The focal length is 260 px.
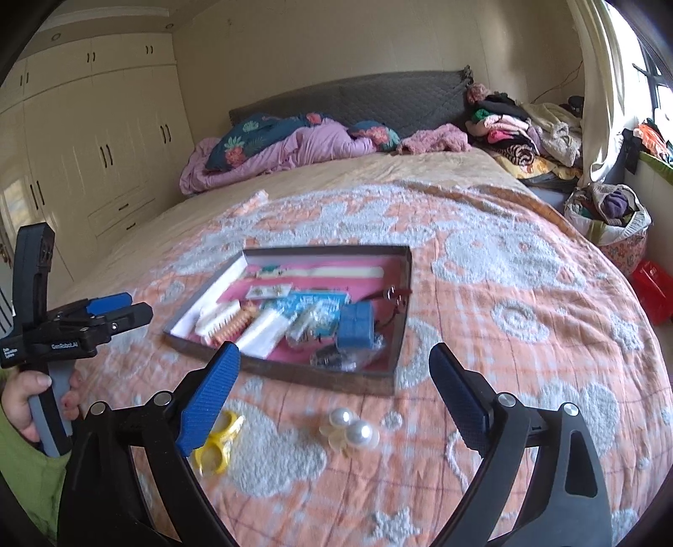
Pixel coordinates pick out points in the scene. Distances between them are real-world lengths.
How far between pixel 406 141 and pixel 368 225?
1005 mm

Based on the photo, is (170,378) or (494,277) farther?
(494,277)

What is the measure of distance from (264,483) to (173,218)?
51.39 inches

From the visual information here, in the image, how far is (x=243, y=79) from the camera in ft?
6.219

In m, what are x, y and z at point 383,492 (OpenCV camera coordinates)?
(0.038, 0.165, 0.143)

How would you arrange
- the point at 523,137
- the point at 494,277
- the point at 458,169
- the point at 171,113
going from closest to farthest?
the point at 494,277 < the point at 458,169 < the point at 523,137 < the point at 171,113

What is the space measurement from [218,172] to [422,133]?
130.2 cm

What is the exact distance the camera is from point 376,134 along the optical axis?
1360 mm

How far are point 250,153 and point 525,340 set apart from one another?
162.9 cm

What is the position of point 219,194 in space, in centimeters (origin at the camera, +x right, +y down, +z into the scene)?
(-64.7, -45.9, 130.5)

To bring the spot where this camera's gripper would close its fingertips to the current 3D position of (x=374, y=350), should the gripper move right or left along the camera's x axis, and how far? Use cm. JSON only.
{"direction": "right", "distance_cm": 3.6}

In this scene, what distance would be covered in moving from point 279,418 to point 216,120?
9.666ft

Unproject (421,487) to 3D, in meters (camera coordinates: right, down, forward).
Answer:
(0.066, 0.159, 0.138)

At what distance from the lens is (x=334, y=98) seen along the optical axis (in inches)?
68.21

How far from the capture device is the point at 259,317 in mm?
307

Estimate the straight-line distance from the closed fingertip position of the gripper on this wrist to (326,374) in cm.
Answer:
10.1

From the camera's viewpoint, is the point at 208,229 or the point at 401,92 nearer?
the point at 208,229

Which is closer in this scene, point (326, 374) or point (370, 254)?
point (326, 374)

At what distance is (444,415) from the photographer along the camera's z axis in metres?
0.183

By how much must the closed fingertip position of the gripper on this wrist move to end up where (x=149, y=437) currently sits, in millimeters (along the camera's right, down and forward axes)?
(-54, 10, -81)

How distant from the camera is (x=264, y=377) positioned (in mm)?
256

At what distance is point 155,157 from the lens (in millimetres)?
1965

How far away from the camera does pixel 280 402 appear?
9.09 inches

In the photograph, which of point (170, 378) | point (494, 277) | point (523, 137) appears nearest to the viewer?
point (170, 378)

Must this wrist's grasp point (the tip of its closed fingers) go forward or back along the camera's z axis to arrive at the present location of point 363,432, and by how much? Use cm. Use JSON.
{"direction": "forward", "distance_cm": 3.8}

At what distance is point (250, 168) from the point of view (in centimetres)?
146.5

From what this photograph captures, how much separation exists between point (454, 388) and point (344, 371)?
0.139 meters
